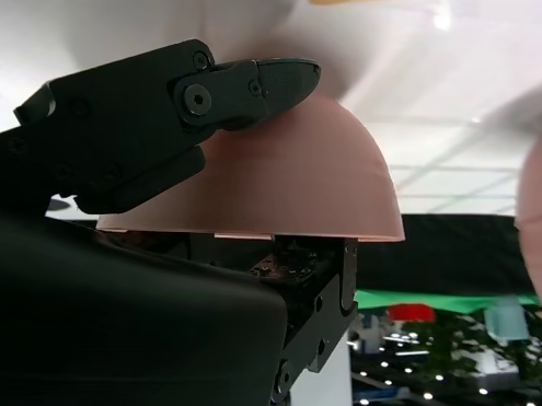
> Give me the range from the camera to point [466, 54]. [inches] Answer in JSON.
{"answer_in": 6.9}
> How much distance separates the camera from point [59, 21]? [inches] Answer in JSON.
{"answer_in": 5.6}
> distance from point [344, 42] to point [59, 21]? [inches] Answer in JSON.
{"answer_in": 4.0}
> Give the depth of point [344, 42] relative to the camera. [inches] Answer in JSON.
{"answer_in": 6.4}
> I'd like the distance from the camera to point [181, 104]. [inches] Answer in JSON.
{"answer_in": 3.6}
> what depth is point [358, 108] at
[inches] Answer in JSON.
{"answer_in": 8.9}
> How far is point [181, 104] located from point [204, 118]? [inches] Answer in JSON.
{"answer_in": 0.3}
